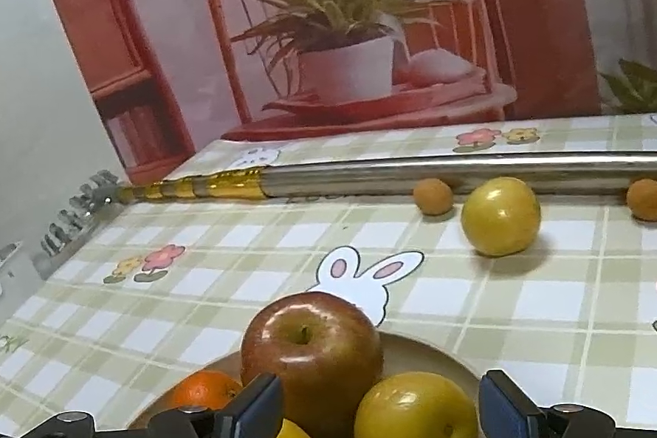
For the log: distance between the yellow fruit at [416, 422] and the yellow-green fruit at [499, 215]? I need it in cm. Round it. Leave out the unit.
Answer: 17
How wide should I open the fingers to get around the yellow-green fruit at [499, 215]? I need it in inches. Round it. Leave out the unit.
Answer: 2
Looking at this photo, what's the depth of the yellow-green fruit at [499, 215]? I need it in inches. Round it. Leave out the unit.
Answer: 13
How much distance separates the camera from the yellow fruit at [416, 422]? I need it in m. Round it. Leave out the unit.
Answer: 0.21
